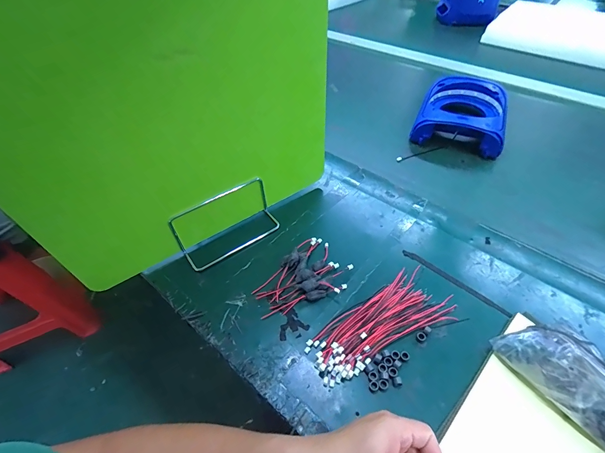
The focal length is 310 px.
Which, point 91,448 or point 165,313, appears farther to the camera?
point 165,313

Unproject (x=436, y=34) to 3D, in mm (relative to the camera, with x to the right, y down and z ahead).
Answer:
(443, -635, 1026)

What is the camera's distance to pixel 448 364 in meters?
0.36

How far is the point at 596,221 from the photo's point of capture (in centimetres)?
51.1

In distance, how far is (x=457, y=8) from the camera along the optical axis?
37.47 inches

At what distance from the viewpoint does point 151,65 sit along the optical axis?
0.26m

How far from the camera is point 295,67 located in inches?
15.21

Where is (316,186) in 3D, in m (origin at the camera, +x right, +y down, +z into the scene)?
(0.026, -0.073, 0.562)

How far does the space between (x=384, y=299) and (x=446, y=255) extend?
12.6cm

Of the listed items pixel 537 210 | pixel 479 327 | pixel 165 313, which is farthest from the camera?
pixel 165 313

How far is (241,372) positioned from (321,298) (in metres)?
0.13

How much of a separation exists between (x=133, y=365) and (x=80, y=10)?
3.807 ft

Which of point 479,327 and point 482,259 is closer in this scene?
point 479,327

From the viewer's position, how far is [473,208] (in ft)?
1.70

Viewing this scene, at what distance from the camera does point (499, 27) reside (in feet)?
2.87

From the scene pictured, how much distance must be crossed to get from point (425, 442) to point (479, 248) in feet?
0.95

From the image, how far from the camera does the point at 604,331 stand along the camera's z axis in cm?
37.4

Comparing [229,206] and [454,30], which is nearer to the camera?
[229,206]

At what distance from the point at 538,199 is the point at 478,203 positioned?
11.5 centimetres

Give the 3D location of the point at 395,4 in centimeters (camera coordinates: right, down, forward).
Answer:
(33.4, -79.3, 111.3)

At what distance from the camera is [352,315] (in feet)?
1.29

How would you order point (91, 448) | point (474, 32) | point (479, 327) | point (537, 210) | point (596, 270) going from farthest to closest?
point (474, 32), point (537, 210), point (596, 270), point (479, 327), point (91, 448)

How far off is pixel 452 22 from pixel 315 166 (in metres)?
0.83
